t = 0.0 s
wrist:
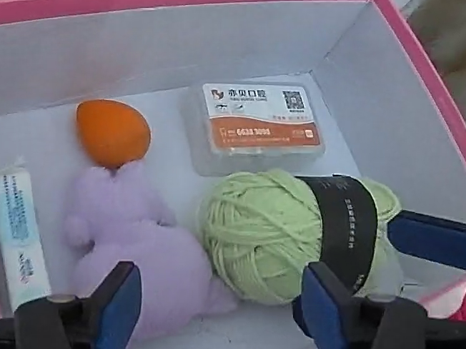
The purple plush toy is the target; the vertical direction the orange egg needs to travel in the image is down.
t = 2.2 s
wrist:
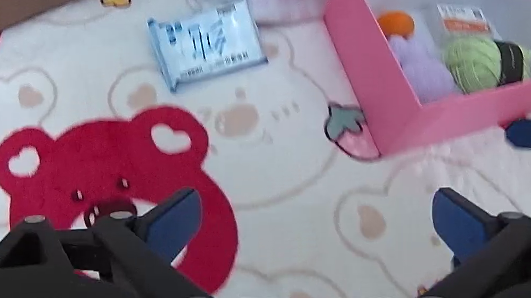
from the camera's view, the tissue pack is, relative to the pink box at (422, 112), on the left.
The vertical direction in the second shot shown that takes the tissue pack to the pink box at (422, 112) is down.
